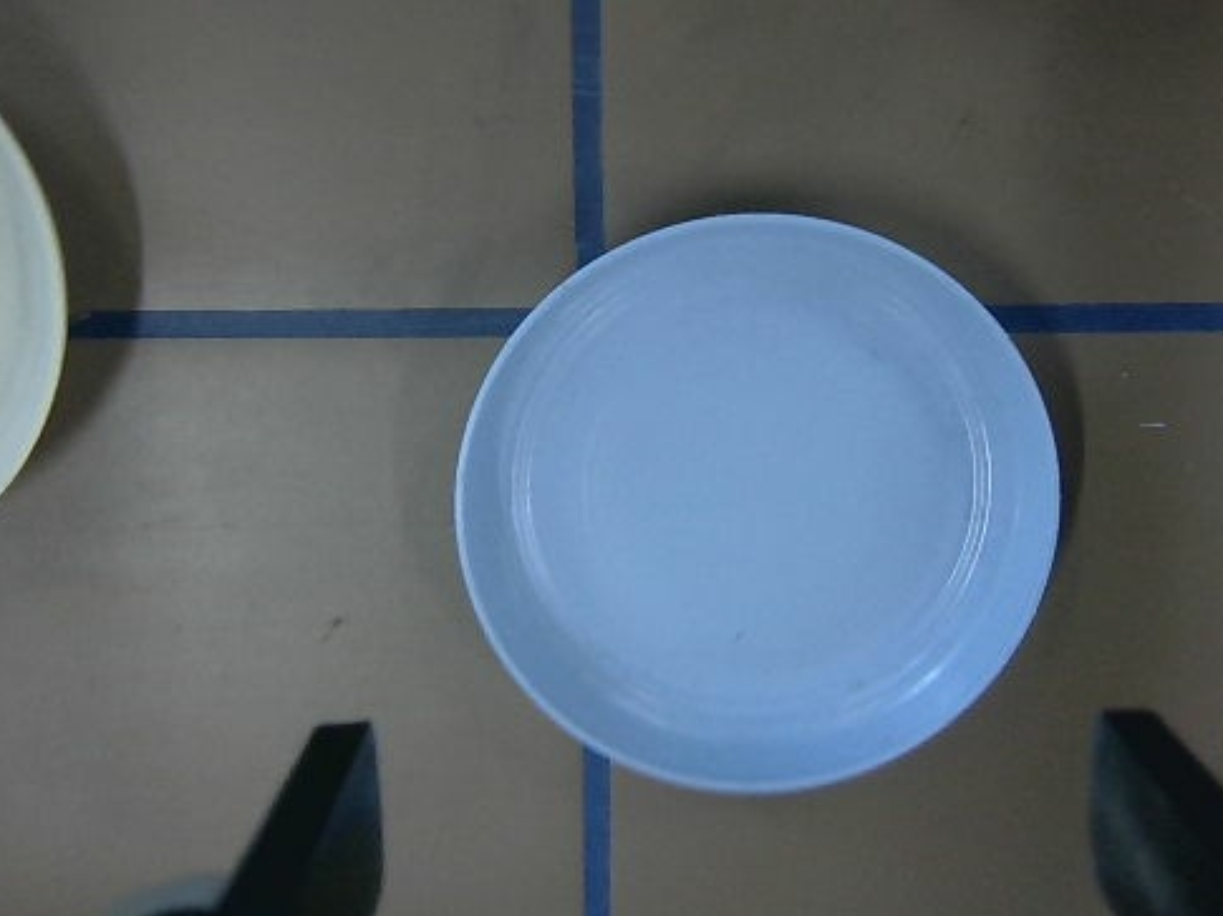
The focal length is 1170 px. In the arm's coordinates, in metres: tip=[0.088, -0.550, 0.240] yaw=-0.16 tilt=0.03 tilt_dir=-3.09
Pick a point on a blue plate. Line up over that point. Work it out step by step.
Blue plate: at (755, 473)
Going straight down, the gripper lands at: (696, 404)
Gap right in the picture ≈ 0.020 m
Gap up in the picture ≈ -0.024 m
Picture right, in the arm's axes = (cos(yaw), sin(yaw)) = (cos(-0.16), sin(-0.16)) = (0.987, -0.159)
Picture up, in the arm's axes = (-sin(yaw), cos(yaw)) = (0.159, 0.987)
Move = gap right × picture right + gap up × picture up = 0.020 × (0.987, -0.159) + (-0.024) × (0.159, 0.987) = (0.016, -0.027) m
Target = tip + move = (0.088, -0.550) + (0.016, -0.027) = (0.104, -0.577) m
Length of the move = √(0.016² + (-0.027)²) = 0.031 m
Lined up to begin with (within 0.02 m)? 0.031 ≥ 0.02, so no
